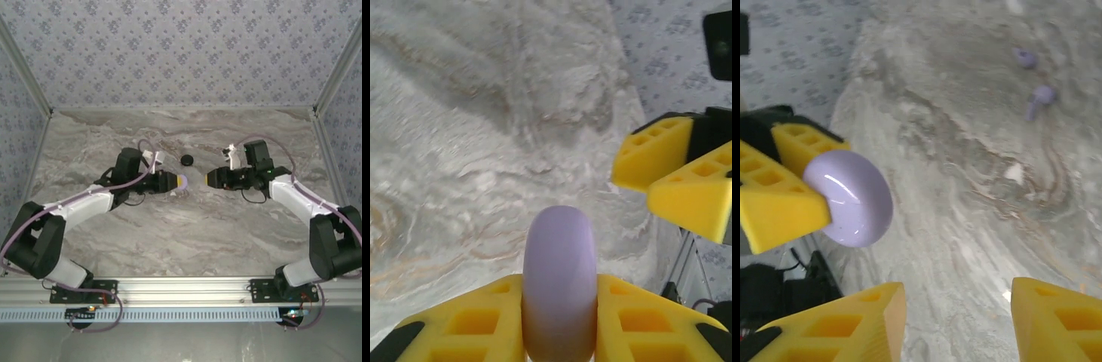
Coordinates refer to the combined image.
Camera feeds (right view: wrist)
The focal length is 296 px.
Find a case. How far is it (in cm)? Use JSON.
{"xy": [851, 198], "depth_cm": 12.8}
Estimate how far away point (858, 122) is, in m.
0.544
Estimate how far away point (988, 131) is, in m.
0.301
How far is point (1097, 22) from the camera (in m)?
0.233
